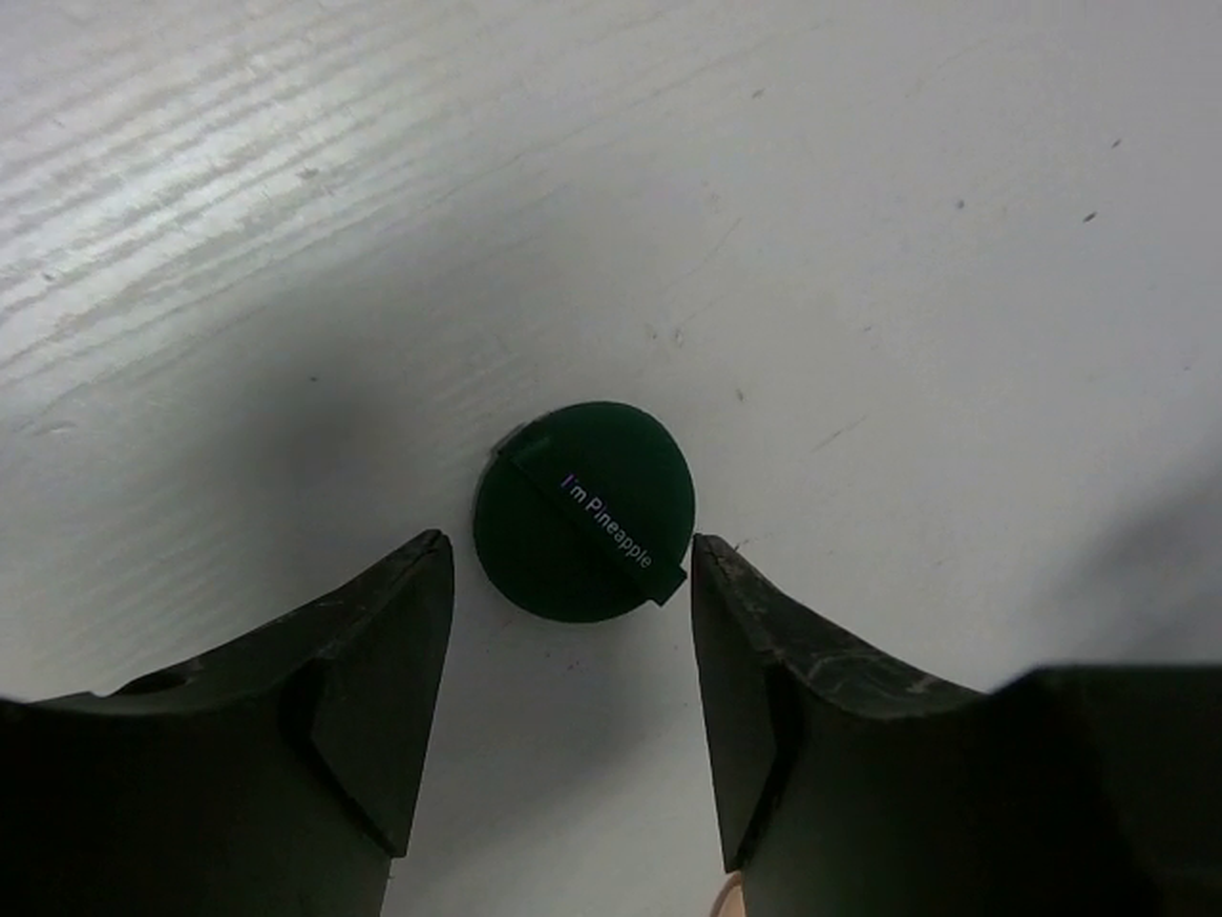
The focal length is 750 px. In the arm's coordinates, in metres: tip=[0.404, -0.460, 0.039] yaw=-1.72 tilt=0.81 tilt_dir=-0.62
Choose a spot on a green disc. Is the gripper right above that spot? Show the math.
Green disc: at (587, 497)
Spot straight below the gripper: (545, 533)
Error right in the picture ≈ 0.009 m
Error up in the picture ≈ 0.007 m
Picture right, in the arm's axes = (cos(yaw), sin(yaw)) = (cos(-1.72), sin(-1.72)) = (-0.149, -0.989)
Picture up, in the arm's axes = (-sin(yaw), cos(yaw)) = (0.989, -0.149)
Move = error right * picture right + error up * picture up = 0.009 * (-0.149, -0.989) + 0.007 * (0.989, -0.149) = (0.006, -0.010) m
Target = tip + move = (0.404, -0.460) + (0.006, -0.010) = (0.410, -0.470) m
Length of the move = sqrt(0.006^2 + (-0.010)^2) = 0.012 m
Lined up (within 0.02 m)? 0.012 < 0.02, so yes
